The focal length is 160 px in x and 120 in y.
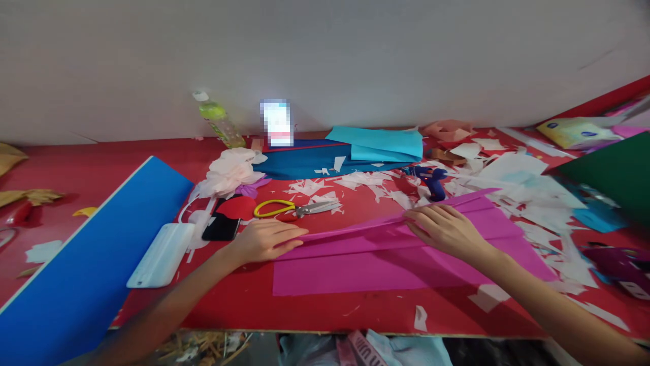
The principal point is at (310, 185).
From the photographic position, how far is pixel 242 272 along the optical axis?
1.027 ft

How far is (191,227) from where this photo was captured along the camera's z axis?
0.366 metres

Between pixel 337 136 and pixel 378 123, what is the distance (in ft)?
0.505

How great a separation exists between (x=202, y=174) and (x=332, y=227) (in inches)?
18.22

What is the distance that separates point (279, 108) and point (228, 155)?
224 millimetres

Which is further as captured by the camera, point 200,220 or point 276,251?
point 200,220

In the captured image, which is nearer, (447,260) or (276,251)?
(276,251)

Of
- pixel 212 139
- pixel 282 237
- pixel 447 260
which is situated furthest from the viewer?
pixel 212 139

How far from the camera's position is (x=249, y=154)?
0.466 metres

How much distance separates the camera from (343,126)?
0.529 meters

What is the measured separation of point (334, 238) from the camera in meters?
0.327

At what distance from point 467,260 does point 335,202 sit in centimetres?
24.7

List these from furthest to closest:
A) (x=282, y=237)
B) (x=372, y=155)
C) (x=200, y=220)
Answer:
(x=372, y=155) > (x=200, y=220) > (x=282, y=237)

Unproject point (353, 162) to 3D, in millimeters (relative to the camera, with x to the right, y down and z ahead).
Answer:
(127, -88, 468)

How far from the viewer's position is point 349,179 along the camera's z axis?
17.02 inches

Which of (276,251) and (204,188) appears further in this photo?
(204,188)

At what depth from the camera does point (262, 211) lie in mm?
391

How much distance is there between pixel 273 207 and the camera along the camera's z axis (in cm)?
39.3

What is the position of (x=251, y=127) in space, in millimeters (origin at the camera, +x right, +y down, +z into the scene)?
(-201, -265, 550)

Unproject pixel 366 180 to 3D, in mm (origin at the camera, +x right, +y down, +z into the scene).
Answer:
(152, -17, 429)

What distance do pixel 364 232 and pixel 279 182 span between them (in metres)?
0.268

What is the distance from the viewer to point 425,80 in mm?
497

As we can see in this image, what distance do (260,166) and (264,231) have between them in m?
0.291
